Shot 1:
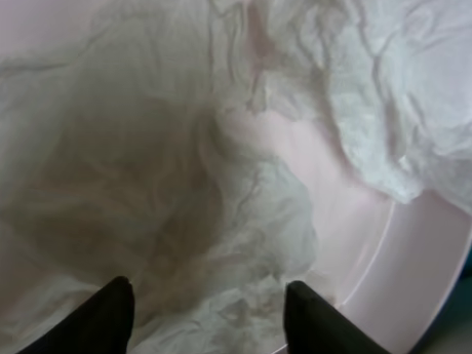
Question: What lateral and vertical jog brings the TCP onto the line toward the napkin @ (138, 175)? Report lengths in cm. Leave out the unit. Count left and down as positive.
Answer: (+2.1, -2.8)

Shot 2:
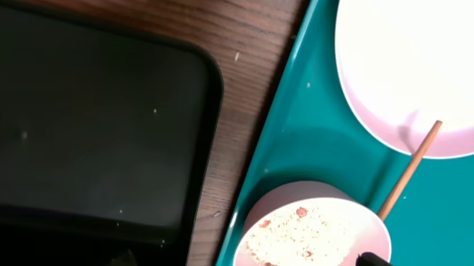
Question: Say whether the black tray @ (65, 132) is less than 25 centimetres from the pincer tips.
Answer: Yes

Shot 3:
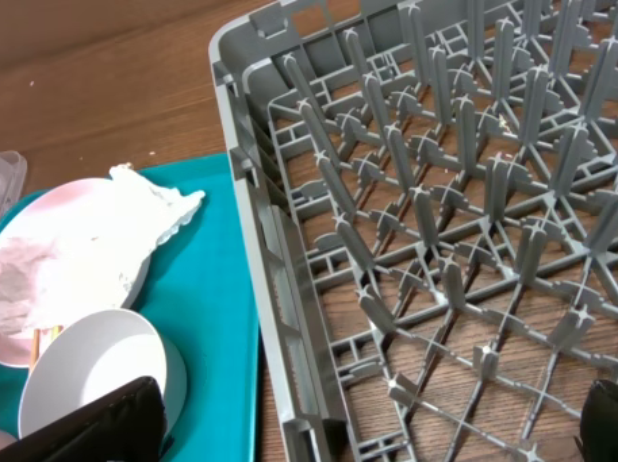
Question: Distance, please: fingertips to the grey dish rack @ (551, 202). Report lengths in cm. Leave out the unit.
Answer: 28.0

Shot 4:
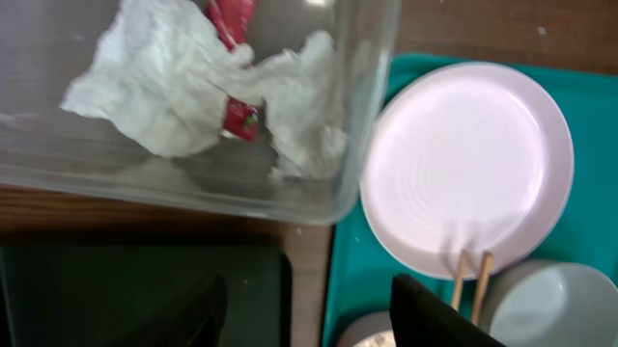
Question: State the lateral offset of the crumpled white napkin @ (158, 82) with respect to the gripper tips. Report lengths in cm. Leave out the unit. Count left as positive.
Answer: +10.4

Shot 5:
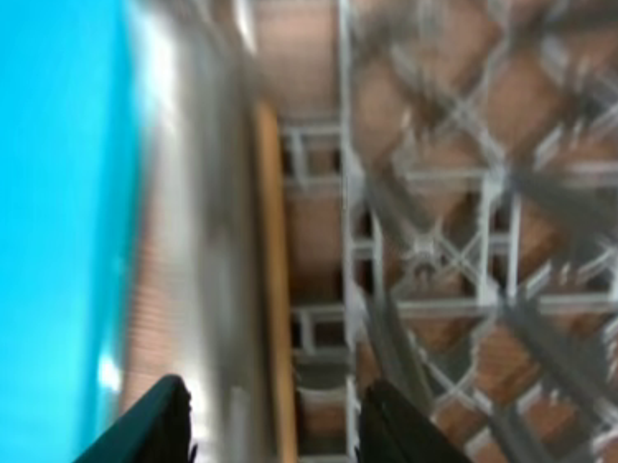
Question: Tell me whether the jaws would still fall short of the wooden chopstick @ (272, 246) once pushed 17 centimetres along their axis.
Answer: No

